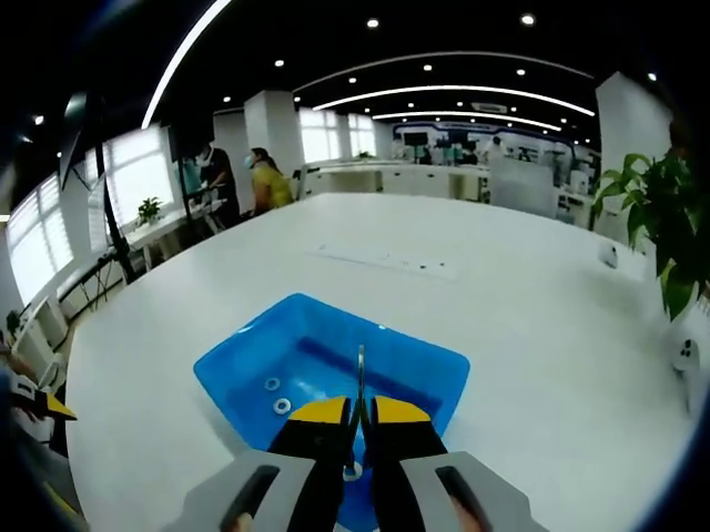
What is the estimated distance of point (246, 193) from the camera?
3813 mm

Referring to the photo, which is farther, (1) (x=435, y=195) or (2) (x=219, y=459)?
(1) (x=435, y=195)

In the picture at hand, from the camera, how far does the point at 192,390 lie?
0.176 metres

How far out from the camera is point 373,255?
15.86 inches

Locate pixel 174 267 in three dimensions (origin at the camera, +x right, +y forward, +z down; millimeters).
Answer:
(-476, 473, -40)

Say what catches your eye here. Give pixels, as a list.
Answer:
- tweezers (361, 371)

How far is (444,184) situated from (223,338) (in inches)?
92.68

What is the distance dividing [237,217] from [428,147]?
13.159 feet

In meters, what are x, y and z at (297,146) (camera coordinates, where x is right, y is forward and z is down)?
(-1.068, 3.559, -2.415)

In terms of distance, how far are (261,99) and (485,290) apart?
425.8 centimetres

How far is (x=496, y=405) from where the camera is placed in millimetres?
148

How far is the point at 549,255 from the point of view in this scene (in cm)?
35.8

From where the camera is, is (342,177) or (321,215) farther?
(342,177)

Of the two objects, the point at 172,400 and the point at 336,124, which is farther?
the point at 336,124

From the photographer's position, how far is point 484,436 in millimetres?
128

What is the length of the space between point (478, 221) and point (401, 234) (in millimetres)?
246

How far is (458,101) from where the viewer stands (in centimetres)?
354.4

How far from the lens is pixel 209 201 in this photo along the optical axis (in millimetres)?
1828
